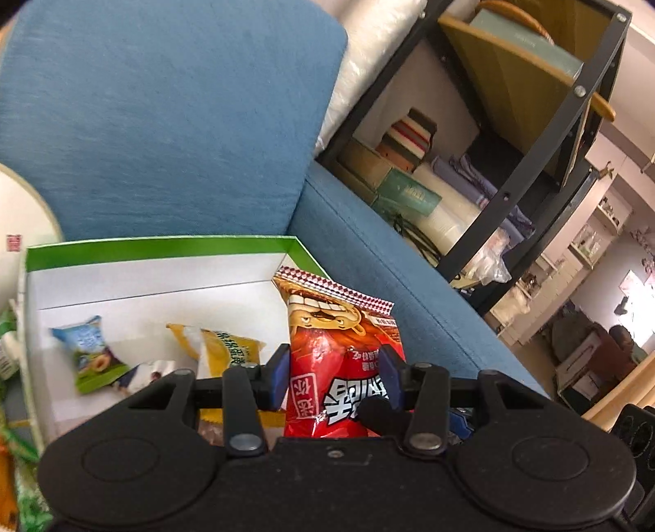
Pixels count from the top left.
In this image, which is closer: point column 210, row 80 or point column 436, row 114?
1. point column 210, row 80
2. point column 436, row 114
Answer: 1
So how far away from us is point column 237, row 127 in this picture?
1. 24 cm
2. 44 cm
3. 7 cm
4. 13 cm
Answer: 1
Estimate depth: point column 105, row 151.
1. 24 cm
2. 37 cm
3. 57 cm
4. 16 cm
Answer: 4
Distance of point column 532, row 199 from the lens?
1. 71 cm
2. 48 cm
3. 33 cm
4. 105 cm
Answer: 1
